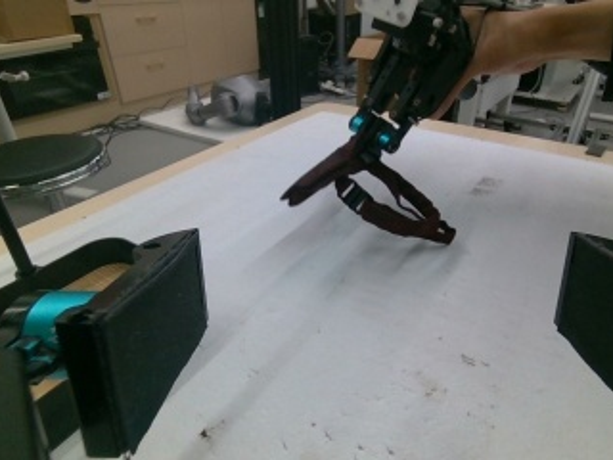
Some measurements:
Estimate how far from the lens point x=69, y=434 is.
approx. 0.21 m
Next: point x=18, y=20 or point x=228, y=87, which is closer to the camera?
point x=18, y=20
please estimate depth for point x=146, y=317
approx. 0.07 m
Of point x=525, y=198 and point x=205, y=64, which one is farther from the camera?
point x=205, y=64
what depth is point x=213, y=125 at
approx. 2.51 m
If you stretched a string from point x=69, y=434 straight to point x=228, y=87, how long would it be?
approx. 2.41 m
